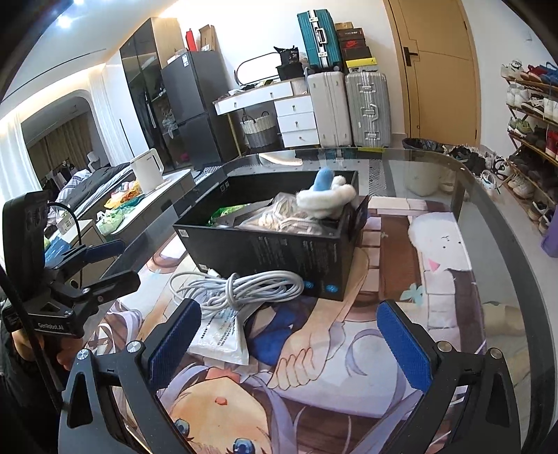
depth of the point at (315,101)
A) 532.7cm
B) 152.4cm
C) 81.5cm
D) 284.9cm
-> B)
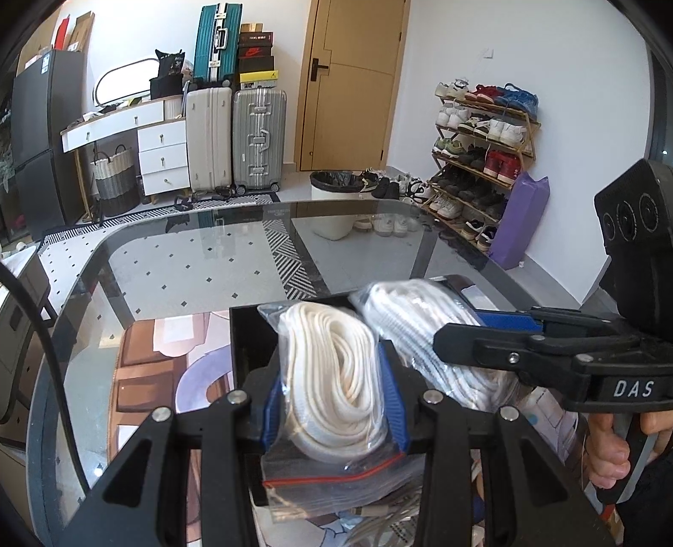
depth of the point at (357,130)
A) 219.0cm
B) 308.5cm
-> A)
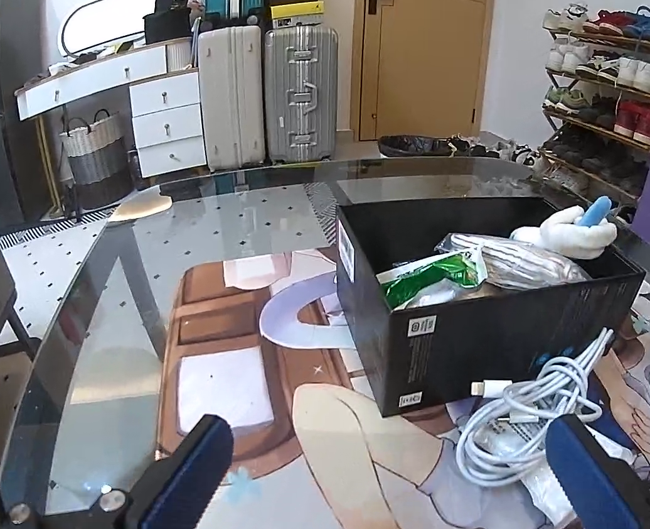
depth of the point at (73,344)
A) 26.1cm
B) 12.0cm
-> A)
